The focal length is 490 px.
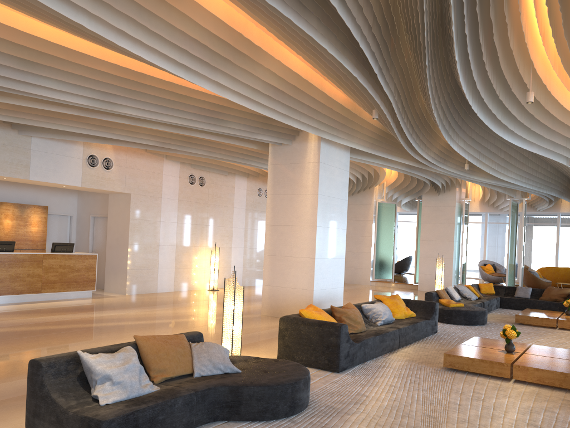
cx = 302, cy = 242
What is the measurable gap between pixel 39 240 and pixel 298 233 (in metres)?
7.50

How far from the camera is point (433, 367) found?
6.32 meters

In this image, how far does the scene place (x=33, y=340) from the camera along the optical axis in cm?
687

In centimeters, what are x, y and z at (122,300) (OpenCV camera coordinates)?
(-418, 135, 1152)

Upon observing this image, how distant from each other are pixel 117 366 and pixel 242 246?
12.9 metres

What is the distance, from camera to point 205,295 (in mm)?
13367

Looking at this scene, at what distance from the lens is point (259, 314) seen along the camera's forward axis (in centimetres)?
1041

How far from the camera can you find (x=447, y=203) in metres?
17.9

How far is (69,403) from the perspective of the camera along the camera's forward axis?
3.46 meters

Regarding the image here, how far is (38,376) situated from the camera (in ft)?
11.6

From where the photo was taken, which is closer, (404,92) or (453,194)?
(404,92)

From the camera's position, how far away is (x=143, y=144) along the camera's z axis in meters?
11.2

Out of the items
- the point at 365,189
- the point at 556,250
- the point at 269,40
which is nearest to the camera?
the point at 269,40

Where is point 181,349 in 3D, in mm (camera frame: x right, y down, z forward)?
(-1076, 948, 4393)

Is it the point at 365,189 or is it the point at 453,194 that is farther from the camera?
the point at 365,189

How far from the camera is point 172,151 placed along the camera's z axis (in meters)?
11.5

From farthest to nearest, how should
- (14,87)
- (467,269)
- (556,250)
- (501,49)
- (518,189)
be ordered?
(467,269) → (556,250) → (518,189) → (14,87) → (501,49)

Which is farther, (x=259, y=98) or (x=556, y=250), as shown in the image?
(x=556, y=250)

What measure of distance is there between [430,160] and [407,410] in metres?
7.51

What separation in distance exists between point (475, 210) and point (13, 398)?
22.9 m

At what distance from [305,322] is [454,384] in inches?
72.5

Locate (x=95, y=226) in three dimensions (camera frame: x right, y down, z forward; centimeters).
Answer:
(-582, -45, 1390)

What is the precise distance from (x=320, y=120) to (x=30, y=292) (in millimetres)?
7205
